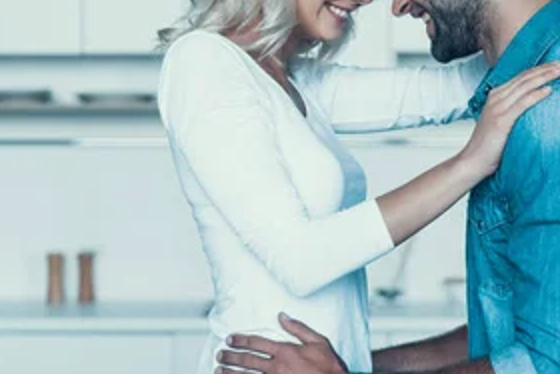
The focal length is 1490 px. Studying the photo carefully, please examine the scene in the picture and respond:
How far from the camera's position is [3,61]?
5252 millimetres

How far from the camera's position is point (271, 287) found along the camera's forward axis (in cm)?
220

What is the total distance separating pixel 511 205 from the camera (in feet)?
7.09

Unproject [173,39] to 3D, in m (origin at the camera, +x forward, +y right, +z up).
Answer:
(2.42, -0.17, 0.24)

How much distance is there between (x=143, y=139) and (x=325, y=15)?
2.84m

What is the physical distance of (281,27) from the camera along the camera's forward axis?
2399 mm

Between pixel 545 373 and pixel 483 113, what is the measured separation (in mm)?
387

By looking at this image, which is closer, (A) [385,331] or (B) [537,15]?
(B) [537,15]

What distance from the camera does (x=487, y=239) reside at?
89.3 inches

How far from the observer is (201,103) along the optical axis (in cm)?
216

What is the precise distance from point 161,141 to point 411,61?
2.99 feet

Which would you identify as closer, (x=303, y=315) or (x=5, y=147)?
(x=303, y=315)

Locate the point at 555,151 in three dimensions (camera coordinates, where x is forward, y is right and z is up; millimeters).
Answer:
(2047, 375, 49)

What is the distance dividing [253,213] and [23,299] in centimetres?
333

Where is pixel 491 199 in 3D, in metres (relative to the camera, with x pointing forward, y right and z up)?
(2.23, 0.31, -0.02)

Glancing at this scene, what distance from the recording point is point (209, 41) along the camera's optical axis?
2.25 metres

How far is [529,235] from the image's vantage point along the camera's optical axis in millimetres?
2058

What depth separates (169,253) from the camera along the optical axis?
5286 millimetres

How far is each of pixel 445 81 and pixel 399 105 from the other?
96mm

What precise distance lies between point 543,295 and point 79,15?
3161mm
